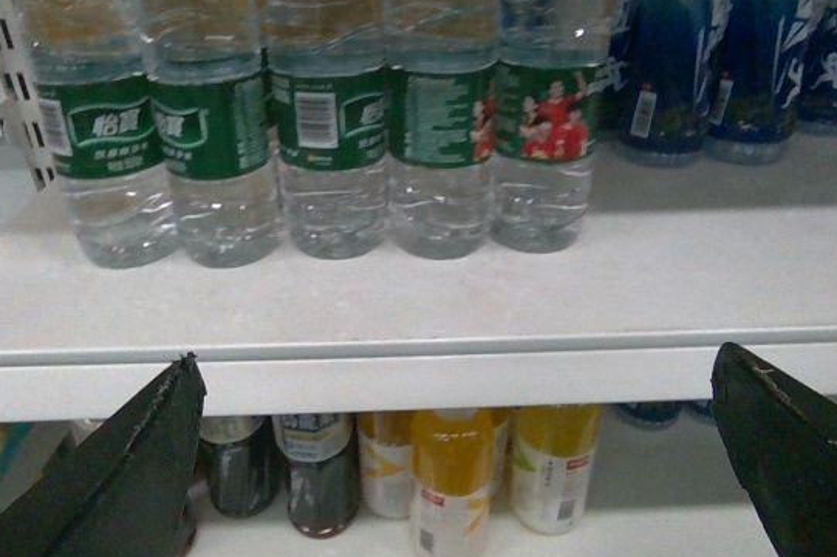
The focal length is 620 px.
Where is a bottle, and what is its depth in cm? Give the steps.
Location: (76, 6)
Endpoints: (32, 71), (140, 51)
Apparent span = sqrt((140 - 32)**2 + (71 - 51)**2) = 110 px
Real span ~ 5.5 cm
Depth = focal length * real span / apparent span = 620 * 5.5 / 110 = 31.0 cm
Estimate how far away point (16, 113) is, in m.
0.594
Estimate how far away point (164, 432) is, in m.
0.084
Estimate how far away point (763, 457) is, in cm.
8.7
